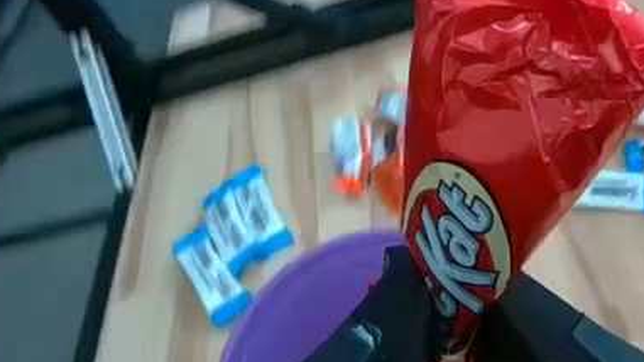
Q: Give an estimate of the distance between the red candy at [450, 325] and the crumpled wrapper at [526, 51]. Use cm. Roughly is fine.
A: 4
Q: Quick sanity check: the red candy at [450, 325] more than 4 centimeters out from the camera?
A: yes
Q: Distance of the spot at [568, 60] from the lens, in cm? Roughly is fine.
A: 6
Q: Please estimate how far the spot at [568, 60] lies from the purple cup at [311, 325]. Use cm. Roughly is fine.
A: 27
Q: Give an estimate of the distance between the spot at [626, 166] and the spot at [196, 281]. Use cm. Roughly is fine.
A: 34
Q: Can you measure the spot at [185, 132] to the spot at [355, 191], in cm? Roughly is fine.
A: 23
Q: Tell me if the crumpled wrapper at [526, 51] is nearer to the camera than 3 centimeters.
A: no
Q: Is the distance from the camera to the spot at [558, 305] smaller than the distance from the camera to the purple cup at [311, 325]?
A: yes
